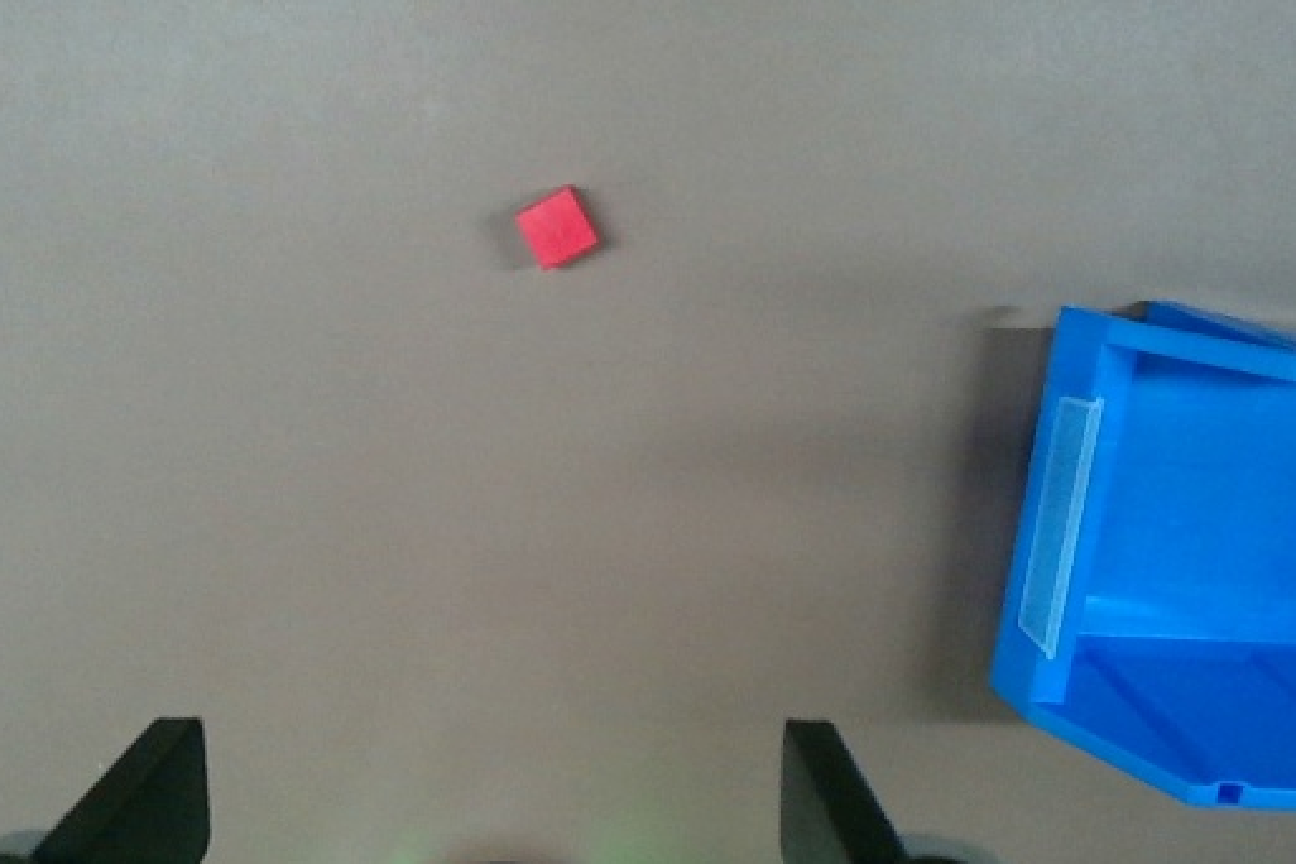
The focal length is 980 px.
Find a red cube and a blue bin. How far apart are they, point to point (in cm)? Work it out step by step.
Red cube: at (559, 233), depth ≈ 54.6 cm
Blue bin: at (1183, 594), depth ≈ 62.2 cm
Difference in the image plane ≈ 45.5 cm
Depth difference = 62.2 − 54.6 = 7.6 cm
Total distance = √(difference in the image plane² + depth difference²) = √(45.5² + 7.6²) = 46.1 cm
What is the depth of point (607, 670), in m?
0.651
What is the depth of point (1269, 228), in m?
0.563
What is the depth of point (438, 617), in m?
0.644
